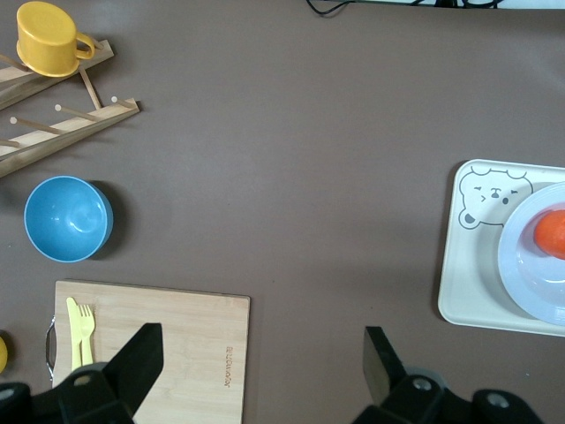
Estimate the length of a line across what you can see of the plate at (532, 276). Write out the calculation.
Physical size ~ 19.4 cm
Edges: (531, 194), (531, 314)
Size in pixels = 314 - 194 = 120 px
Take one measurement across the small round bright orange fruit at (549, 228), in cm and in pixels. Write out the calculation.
Physical size ~ 6.3 cm
Edges: (549, 212), (549, 253)
Size in pixels = 253 - 212 = 41 px
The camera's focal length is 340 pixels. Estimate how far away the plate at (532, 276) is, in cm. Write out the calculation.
Depth = focal length * physical size / size in pixels = 340 * 19.4 / 120 = 55.0 cm
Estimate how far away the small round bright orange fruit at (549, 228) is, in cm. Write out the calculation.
Depth = focal length * physical size / size in pixels = 340 * 6.3 / 41 = 52.2 cm
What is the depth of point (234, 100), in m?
0.56
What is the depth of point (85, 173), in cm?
57.9
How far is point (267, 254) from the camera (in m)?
0.57
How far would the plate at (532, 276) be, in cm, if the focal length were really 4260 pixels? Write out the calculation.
Depth = focal length * physical size / size in pixels = 4260 * 19.4 / 120 = 688.7 cm
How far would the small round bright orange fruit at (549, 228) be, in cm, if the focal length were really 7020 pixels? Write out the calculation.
Depth = focal length * physical size / size in pixels = 7020 * 6.3 / 41 = 1078.7 cm
